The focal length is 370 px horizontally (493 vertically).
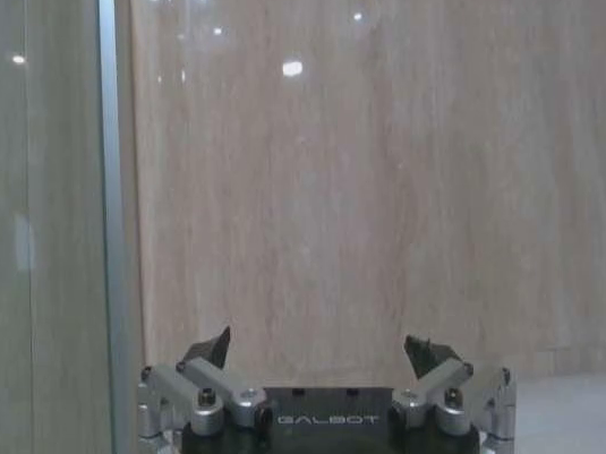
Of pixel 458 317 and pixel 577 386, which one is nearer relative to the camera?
pixel 577 386

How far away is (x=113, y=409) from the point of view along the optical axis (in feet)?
1.572

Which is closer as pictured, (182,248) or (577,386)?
(577,386)

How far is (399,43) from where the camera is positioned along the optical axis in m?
0.544

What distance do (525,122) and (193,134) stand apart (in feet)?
1.586

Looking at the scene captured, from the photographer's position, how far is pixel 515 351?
0.499m

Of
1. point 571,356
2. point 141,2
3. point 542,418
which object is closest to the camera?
point 542,418

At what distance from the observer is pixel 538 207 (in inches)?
20.20

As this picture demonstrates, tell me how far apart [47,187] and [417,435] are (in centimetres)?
55.4

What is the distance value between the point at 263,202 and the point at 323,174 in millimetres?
92

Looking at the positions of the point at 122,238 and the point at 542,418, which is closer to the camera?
the point at 542,418

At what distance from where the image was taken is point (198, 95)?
562 mm

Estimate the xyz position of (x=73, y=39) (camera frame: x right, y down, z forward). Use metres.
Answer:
(-0.316, -0.194, 0.508)

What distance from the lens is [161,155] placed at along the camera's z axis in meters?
0.556

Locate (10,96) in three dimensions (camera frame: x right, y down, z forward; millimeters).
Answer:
(-417, -139, 526)

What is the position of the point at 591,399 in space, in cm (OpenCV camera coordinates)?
(30.7, 13.7, 38.6)

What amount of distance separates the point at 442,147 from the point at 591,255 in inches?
9.15

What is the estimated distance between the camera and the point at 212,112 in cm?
55.7

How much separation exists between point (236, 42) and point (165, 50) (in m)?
0.111

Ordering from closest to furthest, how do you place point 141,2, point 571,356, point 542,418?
point 542,418 → point 571,356 → point 141,2

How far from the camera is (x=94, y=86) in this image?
0.519 m

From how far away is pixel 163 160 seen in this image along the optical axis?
0.555 m

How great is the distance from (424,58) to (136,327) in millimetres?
503
